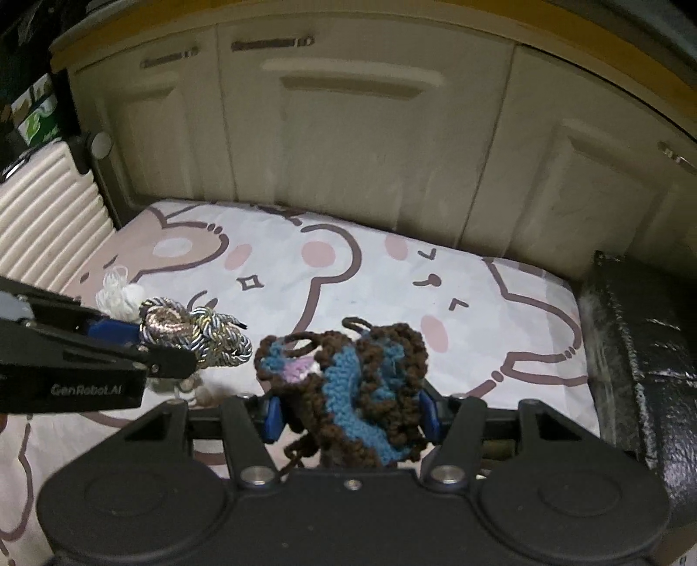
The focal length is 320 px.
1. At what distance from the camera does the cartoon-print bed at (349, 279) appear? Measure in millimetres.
~380 millimetres.
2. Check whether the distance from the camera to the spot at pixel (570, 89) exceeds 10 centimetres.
Yes.
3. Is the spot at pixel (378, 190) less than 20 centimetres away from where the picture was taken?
No.
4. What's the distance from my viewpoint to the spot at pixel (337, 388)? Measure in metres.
~0.104 metres.
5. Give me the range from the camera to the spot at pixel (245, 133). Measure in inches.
~15.1 inches.
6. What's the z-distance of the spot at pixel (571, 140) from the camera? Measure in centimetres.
~27.7 centimetres.
